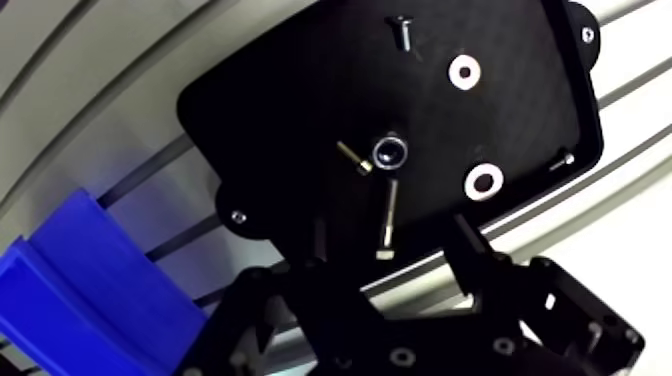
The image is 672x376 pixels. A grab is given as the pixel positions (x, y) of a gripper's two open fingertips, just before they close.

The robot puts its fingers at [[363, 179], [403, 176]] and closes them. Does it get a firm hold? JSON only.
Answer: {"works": false, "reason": "slips"}

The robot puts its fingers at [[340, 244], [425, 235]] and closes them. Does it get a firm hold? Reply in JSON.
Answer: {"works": true}

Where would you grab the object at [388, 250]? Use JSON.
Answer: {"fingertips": [[364, 229], [402, 227]]}

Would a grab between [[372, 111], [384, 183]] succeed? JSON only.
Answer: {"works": true}

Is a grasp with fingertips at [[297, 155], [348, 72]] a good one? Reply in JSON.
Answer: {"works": false, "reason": "misses"}

